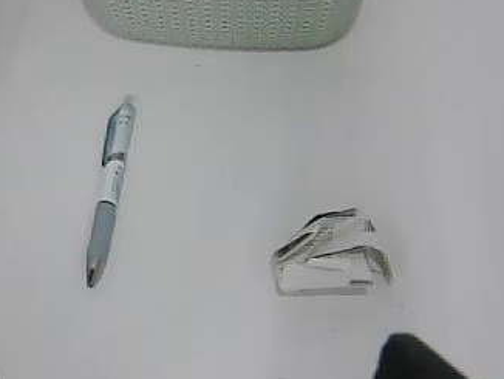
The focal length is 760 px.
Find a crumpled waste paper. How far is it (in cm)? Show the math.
Pixel: (334, 254)
Edge pixels: (274, 252), (385, 252)
Span in the image = 385 − 274 = 111 px
Actual span ≈ 5.7 cm
Depth = focal length × actual span / span in the image = 760 × 5.7 / 111 = 39.0 cm
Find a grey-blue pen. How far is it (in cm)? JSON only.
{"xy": [107, 192], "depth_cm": 42.9}
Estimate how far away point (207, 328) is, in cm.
38.3
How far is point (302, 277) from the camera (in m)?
0.399
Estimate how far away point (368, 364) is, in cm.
36.9
